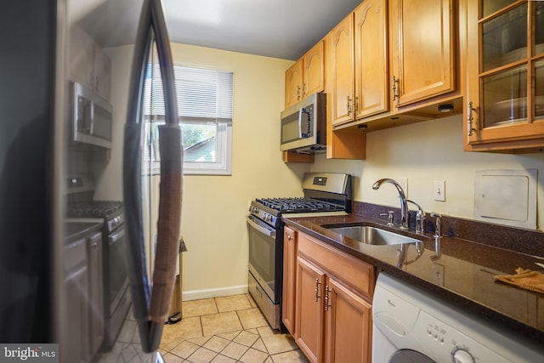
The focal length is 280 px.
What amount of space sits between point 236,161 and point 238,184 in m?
0.24

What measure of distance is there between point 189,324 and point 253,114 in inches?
77.1

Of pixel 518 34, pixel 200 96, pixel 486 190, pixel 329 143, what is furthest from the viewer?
pixel 200 96

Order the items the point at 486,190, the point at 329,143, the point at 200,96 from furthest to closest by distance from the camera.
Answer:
the point at 200,96 → the point at 329,143 → the point at 486,190

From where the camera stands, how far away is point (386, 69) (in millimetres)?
1487

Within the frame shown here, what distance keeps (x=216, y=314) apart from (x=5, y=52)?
2.35 m

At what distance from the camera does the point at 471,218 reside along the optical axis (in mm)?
1368

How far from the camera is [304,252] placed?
5.67 ft

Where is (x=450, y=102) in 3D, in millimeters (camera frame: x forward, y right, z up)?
(1216, 774, 344)

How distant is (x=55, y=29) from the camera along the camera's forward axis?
17.8 inches

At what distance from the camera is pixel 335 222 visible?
1.82 m

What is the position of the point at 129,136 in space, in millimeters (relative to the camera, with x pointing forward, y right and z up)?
(564, -287, 91)

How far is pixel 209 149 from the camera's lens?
2729 millimetres

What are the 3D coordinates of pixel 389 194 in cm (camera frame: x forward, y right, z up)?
(188, 79, -9)

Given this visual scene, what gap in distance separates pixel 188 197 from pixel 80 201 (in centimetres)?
220

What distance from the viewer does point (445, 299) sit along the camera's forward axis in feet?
2.59

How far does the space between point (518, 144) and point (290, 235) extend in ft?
4.29

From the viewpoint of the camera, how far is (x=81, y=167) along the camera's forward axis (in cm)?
49

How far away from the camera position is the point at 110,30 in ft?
1.84

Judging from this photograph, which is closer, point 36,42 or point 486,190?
point 36,42

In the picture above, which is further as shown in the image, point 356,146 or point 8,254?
point 356,146

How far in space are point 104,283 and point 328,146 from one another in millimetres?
1750
